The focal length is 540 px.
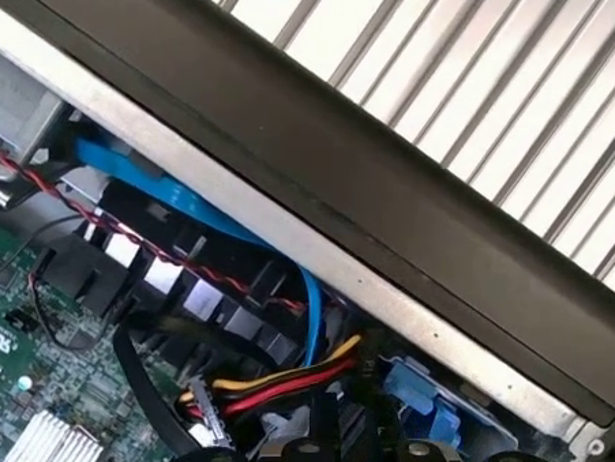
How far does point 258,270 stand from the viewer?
0.222m

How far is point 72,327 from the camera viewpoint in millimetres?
313

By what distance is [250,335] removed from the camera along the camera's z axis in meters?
0.231

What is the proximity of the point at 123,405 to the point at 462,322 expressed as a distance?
23.2 centimetres

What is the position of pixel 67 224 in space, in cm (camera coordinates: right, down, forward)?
(-14.0, -0.4, 31.4)

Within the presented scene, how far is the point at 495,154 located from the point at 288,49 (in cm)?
14.1

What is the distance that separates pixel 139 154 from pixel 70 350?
0.185m

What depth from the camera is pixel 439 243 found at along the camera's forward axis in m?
0.157

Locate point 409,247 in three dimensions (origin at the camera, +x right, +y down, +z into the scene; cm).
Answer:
(3.0, 0.5, 15.7)

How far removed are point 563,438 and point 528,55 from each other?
9.58 inches

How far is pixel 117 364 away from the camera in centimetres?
31.4

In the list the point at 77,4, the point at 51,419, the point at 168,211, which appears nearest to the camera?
the point at 77,4

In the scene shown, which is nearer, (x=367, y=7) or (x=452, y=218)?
(x=452, y=218)

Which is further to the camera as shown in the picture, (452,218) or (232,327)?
(232,327)

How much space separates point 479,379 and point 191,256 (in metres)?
0.123

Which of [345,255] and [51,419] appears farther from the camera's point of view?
[51,419]

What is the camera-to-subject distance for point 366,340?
6.24 inches

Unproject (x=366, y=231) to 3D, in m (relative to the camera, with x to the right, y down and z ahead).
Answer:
(0.017, 0.000, 0.155)

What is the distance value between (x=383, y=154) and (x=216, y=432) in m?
0.090

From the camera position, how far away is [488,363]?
159 mm

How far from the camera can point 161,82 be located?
6.09 inches

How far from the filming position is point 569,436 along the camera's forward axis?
0.528 ft

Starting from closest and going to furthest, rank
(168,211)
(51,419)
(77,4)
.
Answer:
(77,4), (168,211), (51,419)
